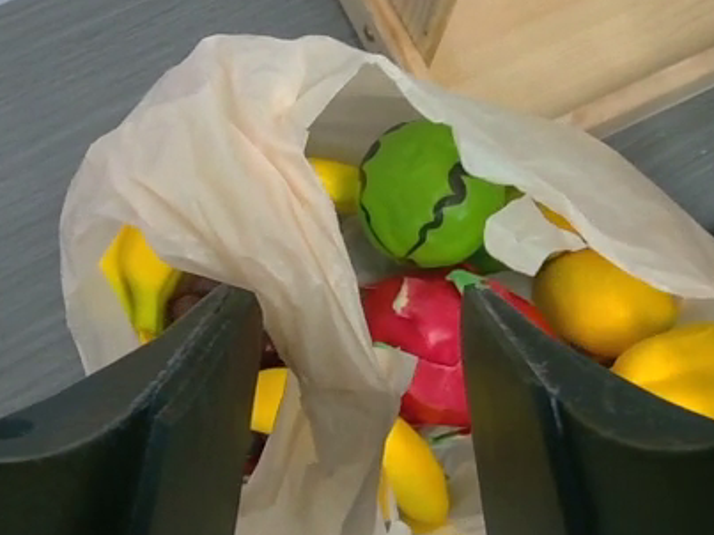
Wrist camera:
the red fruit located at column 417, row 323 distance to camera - 14.5 inches.
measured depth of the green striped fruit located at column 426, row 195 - 13.5 inches.
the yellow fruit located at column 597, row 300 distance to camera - 15.1 inches.
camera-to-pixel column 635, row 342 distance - 14.8 inches.
